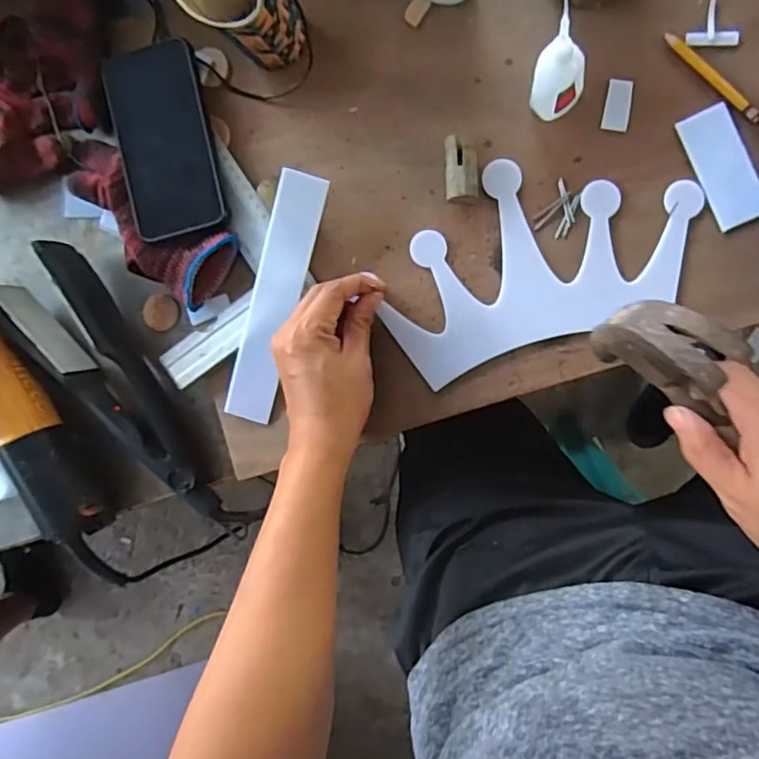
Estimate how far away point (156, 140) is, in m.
0.50
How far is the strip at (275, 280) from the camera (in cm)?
49.5
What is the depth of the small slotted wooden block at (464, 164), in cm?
48.6
